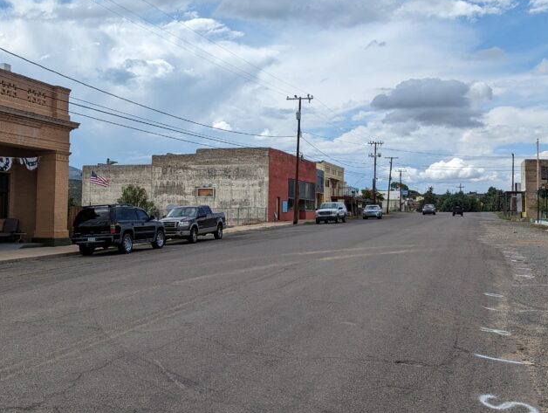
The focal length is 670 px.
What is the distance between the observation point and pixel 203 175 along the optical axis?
6277 centimetres

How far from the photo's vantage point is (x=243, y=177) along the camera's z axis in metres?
61.4

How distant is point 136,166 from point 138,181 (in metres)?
1.52

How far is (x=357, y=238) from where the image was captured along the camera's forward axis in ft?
99.4

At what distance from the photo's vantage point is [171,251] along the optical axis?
24407 millimetres

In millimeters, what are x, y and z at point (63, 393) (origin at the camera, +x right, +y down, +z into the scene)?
(-1930, 1711, 6042)

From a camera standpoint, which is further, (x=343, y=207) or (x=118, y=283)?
(x=343, y=207)

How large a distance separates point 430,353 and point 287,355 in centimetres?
174

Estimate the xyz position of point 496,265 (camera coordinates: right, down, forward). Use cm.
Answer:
(620, 163, 1935)

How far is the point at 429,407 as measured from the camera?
6.02 meters

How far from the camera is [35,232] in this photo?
1094 inches

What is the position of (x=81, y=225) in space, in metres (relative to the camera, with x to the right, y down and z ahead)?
(-7.00, 0.70, 23.89)

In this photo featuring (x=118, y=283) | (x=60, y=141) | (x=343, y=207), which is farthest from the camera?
(x=343, y=207)

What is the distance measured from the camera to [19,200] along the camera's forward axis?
93.2ft

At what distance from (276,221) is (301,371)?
5430cm

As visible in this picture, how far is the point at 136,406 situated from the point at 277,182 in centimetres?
5774

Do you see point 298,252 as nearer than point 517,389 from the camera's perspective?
No

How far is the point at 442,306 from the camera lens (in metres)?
11.5

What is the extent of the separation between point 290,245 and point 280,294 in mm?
13930

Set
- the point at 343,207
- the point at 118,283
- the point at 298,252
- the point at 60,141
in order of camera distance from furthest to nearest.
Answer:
the point at 343,207 > the point at 60,141 > the point at 298,252 > the point at 118,283

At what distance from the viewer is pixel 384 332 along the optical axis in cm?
920

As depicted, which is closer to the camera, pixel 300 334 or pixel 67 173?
pixel 300 334

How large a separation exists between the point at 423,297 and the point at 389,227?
3186 centimetres
